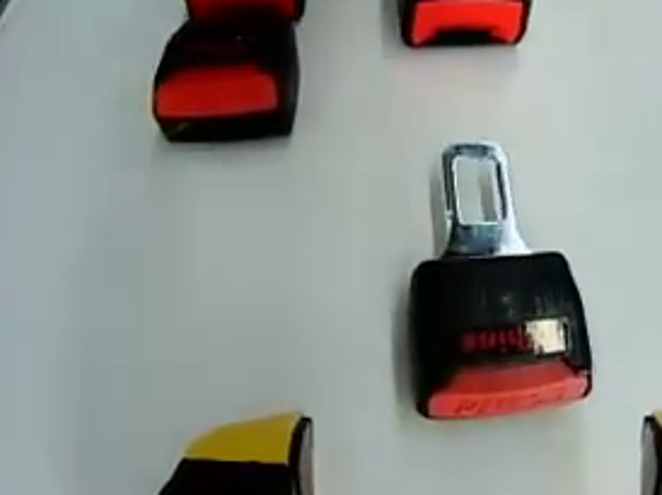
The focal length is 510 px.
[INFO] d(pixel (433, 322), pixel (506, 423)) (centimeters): 4.4
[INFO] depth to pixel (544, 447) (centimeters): 14.4
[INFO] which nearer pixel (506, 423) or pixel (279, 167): pixel (506, 423)
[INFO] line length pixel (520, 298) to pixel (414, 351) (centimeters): 3.4
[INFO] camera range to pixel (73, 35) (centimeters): 22.5
